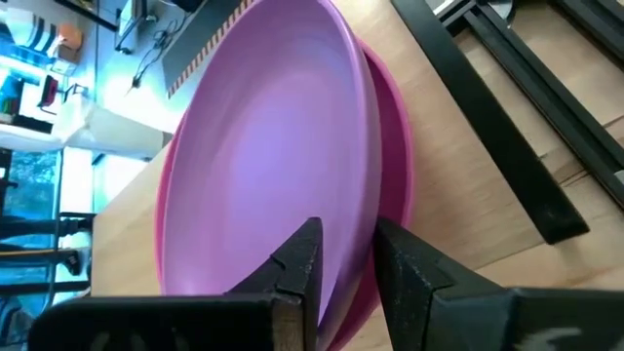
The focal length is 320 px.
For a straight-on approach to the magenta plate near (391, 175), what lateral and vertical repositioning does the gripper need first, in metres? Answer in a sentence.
That's 0.02 meters right and 0.01 meters up.
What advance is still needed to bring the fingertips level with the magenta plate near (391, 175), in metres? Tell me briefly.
0.02 meters in the pointing direction.
